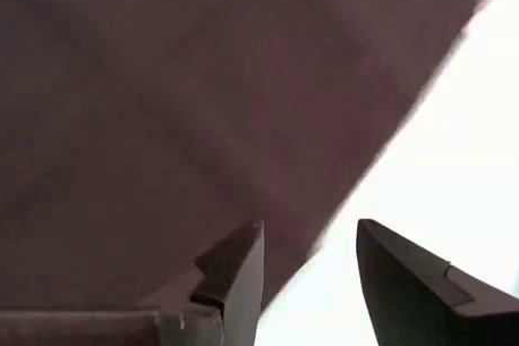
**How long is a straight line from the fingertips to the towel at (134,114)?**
0.097 m.

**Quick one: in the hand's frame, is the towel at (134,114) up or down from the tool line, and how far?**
Up: 0.023 m.

